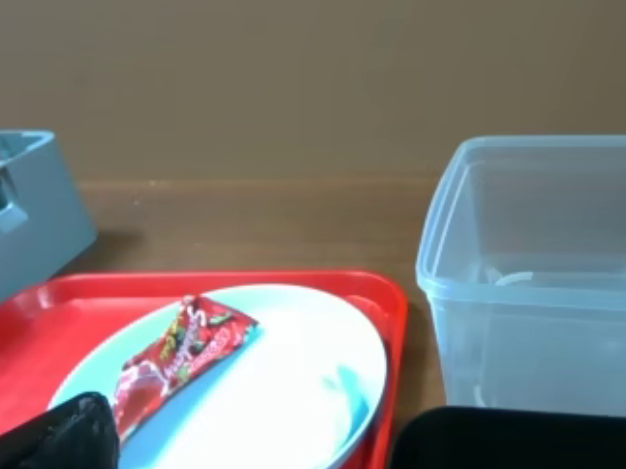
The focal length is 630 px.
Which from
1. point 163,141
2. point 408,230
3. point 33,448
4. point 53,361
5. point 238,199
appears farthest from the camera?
point 163,141

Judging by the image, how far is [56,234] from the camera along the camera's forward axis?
0.564m

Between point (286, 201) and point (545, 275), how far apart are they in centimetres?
27.5

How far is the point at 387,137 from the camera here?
0.622 meters

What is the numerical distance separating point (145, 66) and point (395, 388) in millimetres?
454

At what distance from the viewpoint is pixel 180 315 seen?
1.413ft

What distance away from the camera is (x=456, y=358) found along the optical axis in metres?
0.292

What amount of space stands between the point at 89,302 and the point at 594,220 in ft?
1.229

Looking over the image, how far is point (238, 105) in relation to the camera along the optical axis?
0.649 m

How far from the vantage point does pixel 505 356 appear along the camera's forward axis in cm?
28.0

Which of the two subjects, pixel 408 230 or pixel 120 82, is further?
pixel 120 82

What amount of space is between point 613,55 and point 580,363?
0.366 meters

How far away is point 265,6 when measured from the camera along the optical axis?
0.591 meters

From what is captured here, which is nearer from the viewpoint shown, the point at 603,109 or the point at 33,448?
the point at 33,448

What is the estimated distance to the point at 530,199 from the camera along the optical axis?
41.4 centimetres

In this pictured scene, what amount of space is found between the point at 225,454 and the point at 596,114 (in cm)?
43.5

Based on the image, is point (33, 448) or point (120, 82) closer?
point (33, 448)

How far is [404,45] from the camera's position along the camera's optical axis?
0.571 metres

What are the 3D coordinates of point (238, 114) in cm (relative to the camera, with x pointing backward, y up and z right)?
(-65.6, 12.3, -7.4)

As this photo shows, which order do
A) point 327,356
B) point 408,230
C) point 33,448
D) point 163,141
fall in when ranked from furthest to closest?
point 163,141 > point 408,230 > point 327,356 > point 33,448

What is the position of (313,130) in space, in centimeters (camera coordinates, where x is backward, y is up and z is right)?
(-64.0, 10.6, 0.3)

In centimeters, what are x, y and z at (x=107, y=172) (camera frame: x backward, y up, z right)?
(-73.7, 7.0, -22.4)

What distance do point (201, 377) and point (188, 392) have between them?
13 mm
